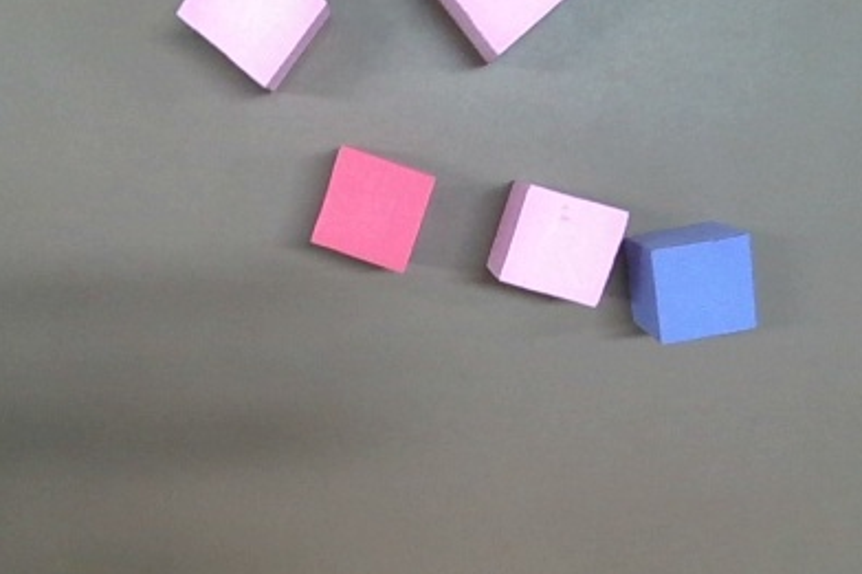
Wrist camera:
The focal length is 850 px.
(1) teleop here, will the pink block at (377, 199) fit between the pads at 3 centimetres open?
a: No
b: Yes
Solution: a: No
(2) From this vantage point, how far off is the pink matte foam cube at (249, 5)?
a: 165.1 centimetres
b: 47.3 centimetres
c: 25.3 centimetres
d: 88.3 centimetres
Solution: b: 47.3 centimetres
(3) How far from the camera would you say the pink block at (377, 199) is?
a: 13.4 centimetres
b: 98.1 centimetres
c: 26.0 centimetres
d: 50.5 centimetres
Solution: d: 50.5 centimetres
